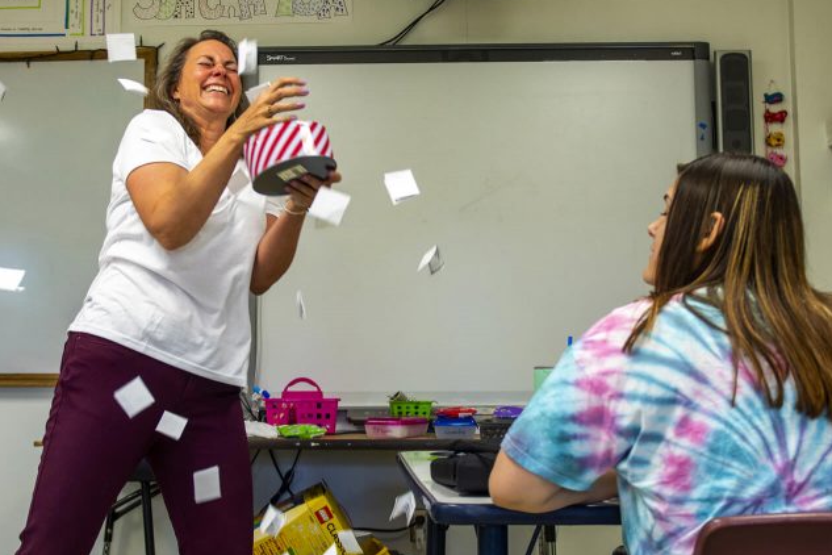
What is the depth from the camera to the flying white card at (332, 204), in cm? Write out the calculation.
Edges: (337, 189), (322, 222)
True size across the view ≈ 5.9 cm
Size in pixels = sqrt((337 - 322)^2 + (222 - 189)^2) = 36 px
Focal length ≈ 950 px
Distance from the camera = focal length * true size / size in pixels = 950 * 5.9 / 36 = 155.7 cm
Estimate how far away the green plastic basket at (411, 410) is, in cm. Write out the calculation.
Edges: (388, 408), (433, 409)
True size across the view ≈ 14.5 cm
Size in pixels = sqrt((433 - 388)^2 + (409 - 408)^2) = 45 px
Distance from the camera = focal length * true size / size in pixels = 950 * 14.5 / 45 = 306.1 cm
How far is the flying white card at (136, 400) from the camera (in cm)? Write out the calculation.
Edges: (120, 407), (148, 388)
True size across the view ≈ 5.7 cm
Size in pixels = sqrt((148 - 120)^2 + (407 - 388)^2) = 34 px
Distance from the camera = focal length * true size / size in pixels = 950 * 5.7 / 34 = 159.3 cm
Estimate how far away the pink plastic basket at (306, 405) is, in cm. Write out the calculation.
Edges: (265, 405), (338, 405)
True size across the view ≈ 23.1 cm
Size in pixels = 338 - 265 = 73 px
Distance from the camera = focal length * true size / size in pixels = 950 * 23.1 / 73 = 300.6 cm
